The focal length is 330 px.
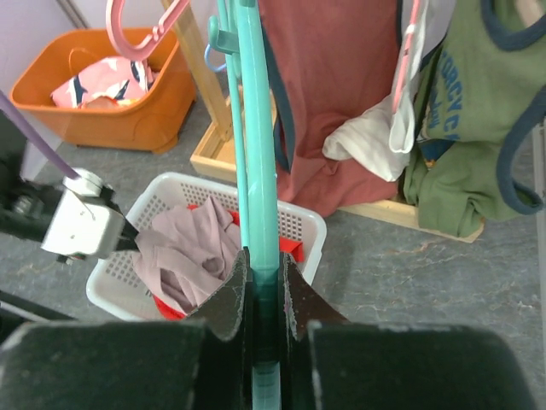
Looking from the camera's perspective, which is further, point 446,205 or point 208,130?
point 208,130

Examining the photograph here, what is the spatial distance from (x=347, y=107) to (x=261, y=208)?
1.794ft

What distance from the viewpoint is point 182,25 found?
54.6 cm

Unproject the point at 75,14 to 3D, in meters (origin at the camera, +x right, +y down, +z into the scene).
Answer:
(-0.549, -0.533, 0.923)

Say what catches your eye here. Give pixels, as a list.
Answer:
- teal hanger (256, 171)

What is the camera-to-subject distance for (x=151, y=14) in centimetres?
86.1

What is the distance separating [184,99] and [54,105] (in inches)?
13.74

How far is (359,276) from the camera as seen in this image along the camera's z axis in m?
0.587

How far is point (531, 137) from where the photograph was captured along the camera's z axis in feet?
2.176

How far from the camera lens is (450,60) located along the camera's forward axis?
1.456 feet

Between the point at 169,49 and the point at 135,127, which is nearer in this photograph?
the point at 135,127

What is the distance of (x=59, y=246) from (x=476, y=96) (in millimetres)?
447

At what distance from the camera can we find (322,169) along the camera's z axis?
59.0 cm

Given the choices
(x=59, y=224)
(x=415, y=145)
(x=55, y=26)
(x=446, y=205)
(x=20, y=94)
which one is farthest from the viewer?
(x=55, y=26)

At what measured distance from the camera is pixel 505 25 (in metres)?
0.337

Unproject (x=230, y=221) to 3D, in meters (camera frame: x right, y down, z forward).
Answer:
(-0.071, 0.028, 0.586)

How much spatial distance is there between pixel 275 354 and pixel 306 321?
0.044m

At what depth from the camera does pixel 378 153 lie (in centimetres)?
58.5
